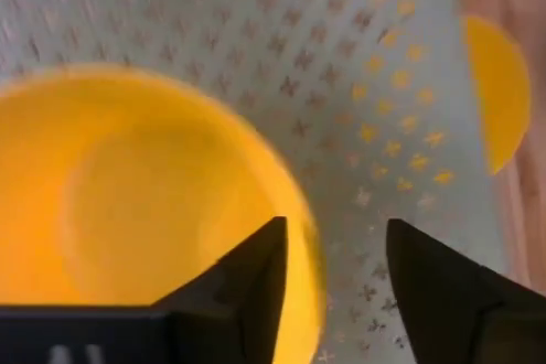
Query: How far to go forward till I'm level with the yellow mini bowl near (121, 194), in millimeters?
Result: ~29mm.
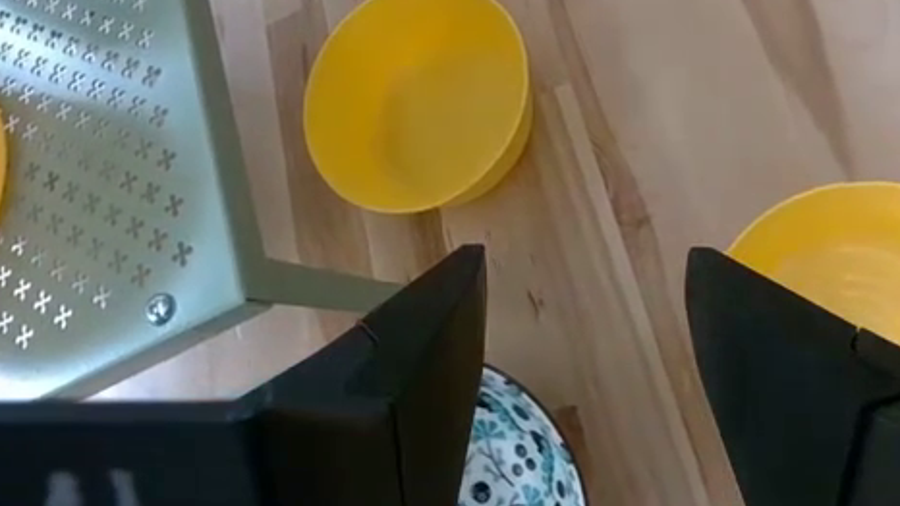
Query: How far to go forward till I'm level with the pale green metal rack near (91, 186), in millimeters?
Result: ~88mm.
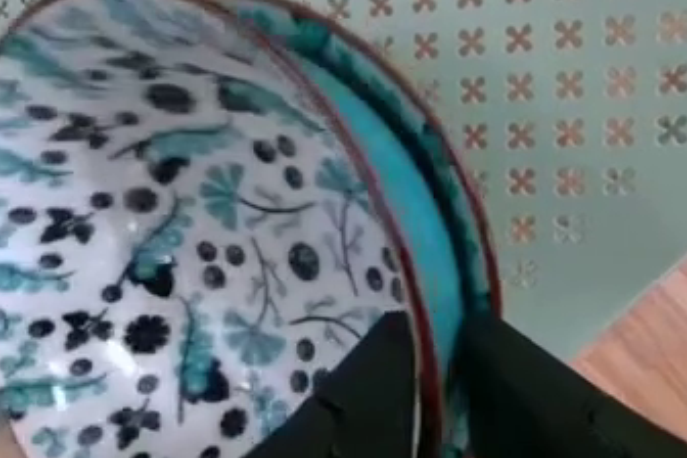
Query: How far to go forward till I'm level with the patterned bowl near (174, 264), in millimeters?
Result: ~49mm.
